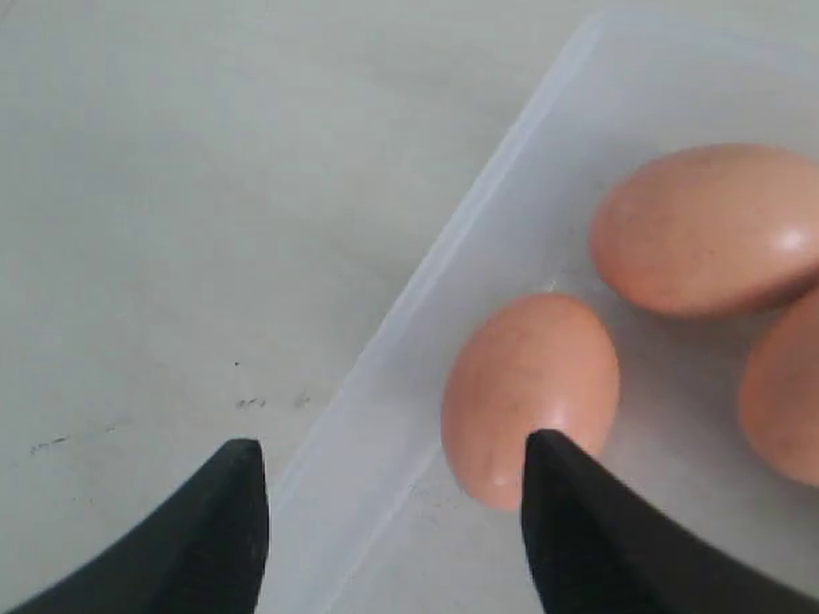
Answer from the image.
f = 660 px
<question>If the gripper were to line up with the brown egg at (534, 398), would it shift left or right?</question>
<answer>Confirmed: right.</answer>
